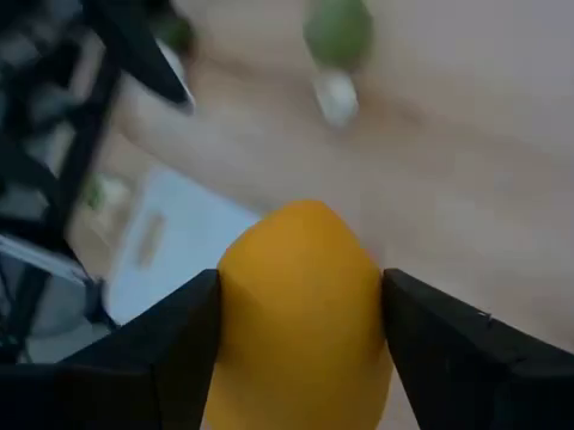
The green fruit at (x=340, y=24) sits 0.238 m from the gripper's fingertips.
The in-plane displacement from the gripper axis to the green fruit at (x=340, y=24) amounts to 0.041 m to the right and 0.088 m up.
